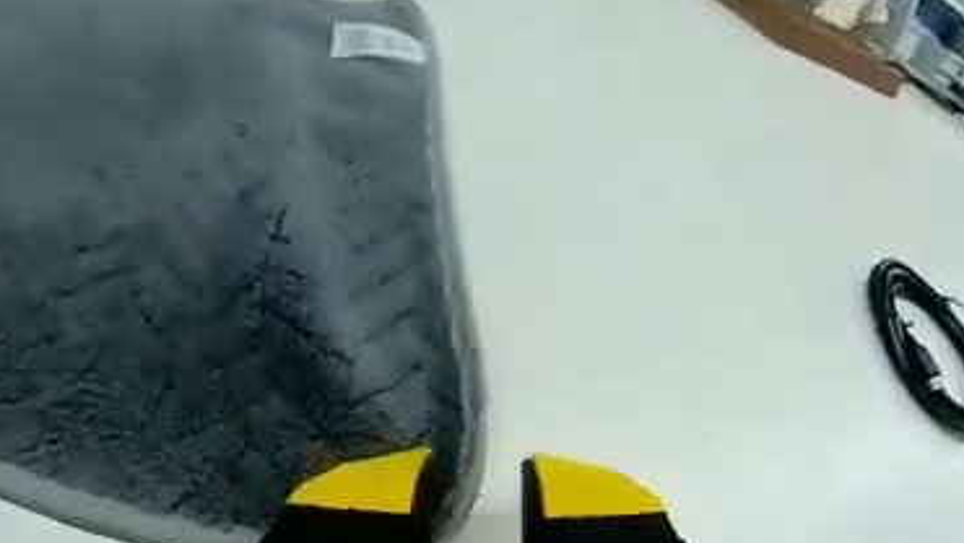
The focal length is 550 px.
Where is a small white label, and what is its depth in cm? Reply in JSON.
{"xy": [354, 37], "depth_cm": 30.5}
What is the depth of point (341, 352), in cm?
14.5
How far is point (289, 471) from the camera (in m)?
0.117
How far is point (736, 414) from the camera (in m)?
0.164
